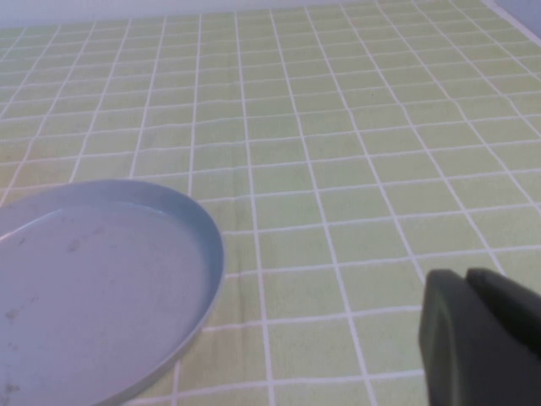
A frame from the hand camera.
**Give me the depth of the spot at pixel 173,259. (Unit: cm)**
34.5 cm

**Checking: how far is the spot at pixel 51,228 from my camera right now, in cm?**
37.7 cm

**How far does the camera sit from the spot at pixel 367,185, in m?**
0.402 m

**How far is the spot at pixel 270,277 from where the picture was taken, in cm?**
33.1 cm

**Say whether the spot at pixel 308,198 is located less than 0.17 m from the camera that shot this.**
no

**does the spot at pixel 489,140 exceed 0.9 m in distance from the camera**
no

